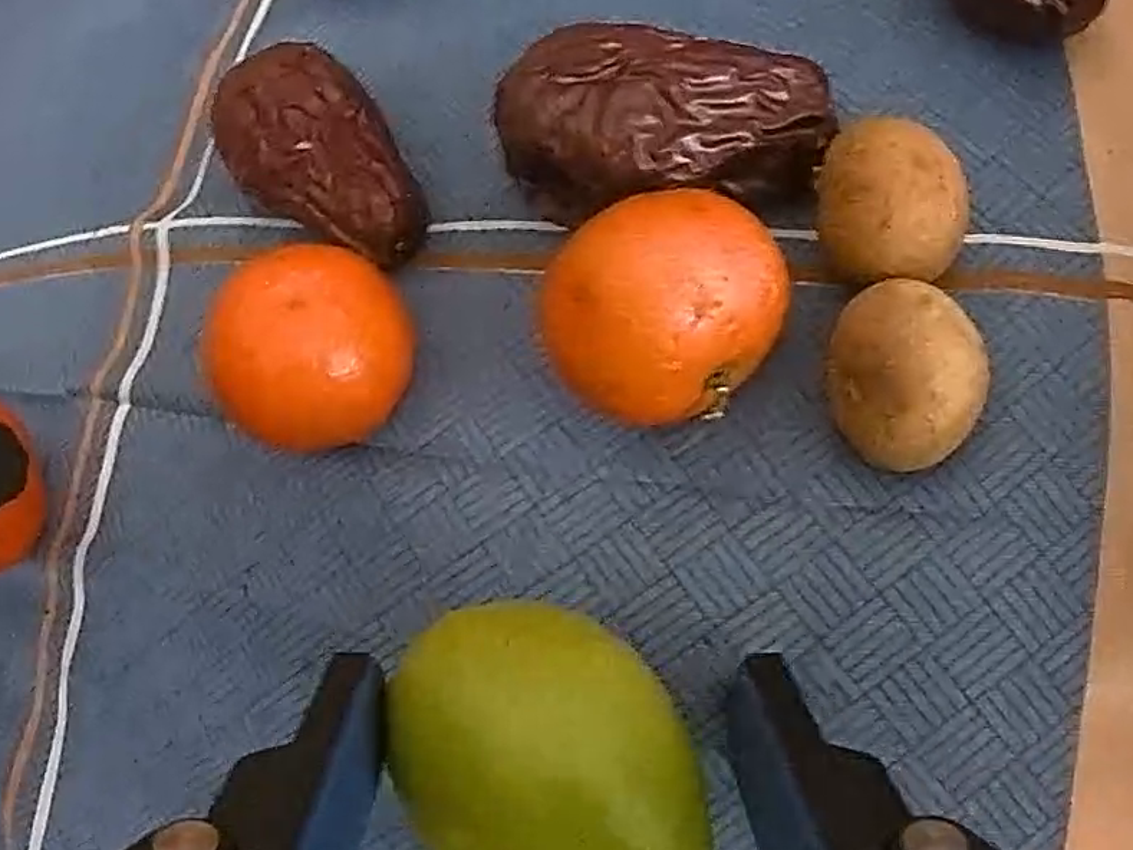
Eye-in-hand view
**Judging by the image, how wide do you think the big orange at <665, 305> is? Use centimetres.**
3.5 centimetres

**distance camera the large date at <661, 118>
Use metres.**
0.127 metres

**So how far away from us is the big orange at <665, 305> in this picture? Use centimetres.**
11.2 centimetres

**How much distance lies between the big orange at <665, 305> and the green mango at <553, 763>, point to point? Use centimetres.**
5.9 centimetres

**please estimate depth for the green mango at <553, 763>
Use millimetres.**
101 millimetres

